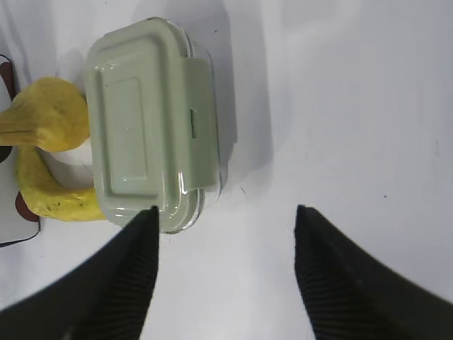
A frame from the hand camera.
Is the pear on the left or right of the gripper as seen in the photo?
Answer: left
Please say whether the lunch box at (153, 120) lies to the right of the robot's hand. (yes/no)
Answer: No.
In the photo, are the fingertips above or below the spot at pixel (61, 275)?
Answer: Above.
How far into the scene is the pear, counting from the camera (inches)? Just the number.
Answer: 12.6
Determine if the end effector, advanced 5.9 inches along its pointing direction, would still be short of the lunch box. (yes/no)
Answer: No.
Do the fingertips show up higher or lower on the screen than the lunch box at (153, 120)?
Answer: Lower.
